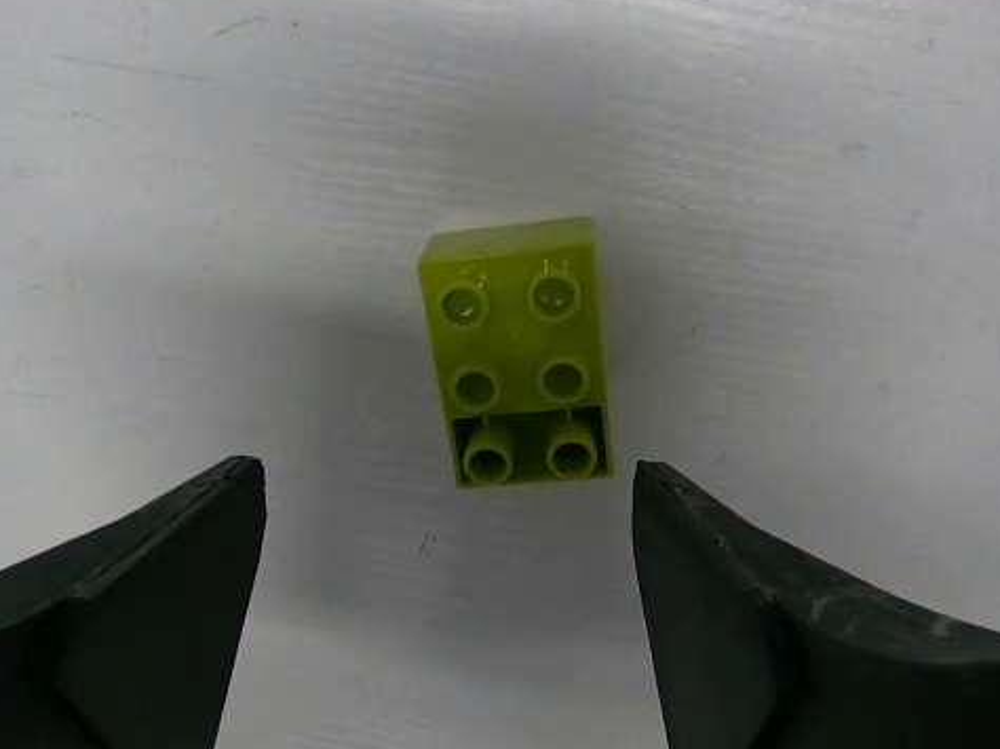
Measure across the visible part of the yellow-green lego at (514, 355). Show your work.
True span ~ 3.1 cm
Opposite edges: (435, 364), (603, 346)
Span in pixels = sqrt((603 - 435)**2 + (364 - 346)**2) = 169 px
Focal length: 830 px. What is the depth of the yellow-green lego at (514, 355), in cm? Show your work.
Depth = focal length * true span / span in pixels = 830 * 3.1 / 169 = 15.2 cm
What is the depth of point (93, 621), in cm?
8.5
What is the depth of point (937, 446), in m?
0.173
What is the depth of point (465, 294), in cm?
14.8
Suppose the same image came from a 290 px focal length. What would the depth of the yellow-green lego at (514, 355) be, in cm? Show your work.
Depth = focal length * true span / span in pixels = 290 * 3.1 / 169 = 5.3 cm
